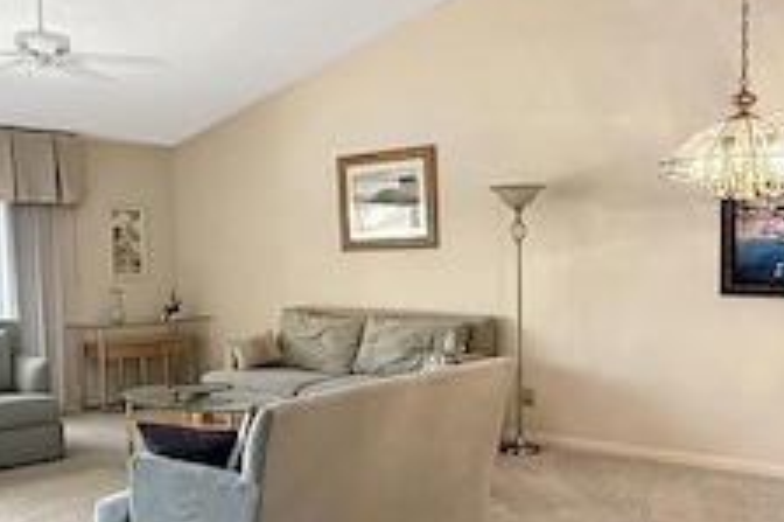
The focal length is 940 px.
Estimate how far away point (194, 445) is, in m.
3.270
